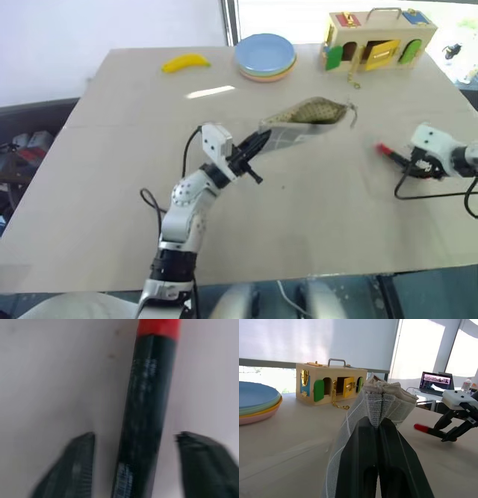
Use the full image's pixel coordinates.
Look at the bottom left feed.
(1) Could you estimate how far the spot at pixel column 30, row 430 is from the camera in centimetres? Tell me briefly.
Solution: Maybe 9.6 centimetres.
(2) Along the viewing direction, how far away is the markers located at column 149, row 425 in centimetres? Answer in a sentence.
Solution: I'd say 8.9 centimetres.
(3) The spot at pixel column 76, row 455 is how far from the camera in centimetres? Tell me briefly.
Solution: 7.9 centimetres.
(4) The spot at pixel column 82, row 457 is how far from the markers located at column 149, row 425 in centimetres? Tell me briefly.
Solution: roughly 2.9 centimetres
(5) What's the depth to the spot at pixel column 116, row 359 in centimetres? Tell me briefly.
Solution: Close to 10.4 centimetres.
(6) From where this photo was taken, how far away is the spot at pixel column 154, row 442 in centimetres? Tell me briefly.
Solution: Looks like 9.0 centimetres.
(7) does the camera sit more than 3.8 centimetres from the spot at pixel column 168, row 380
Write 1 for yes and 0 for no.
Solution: 1
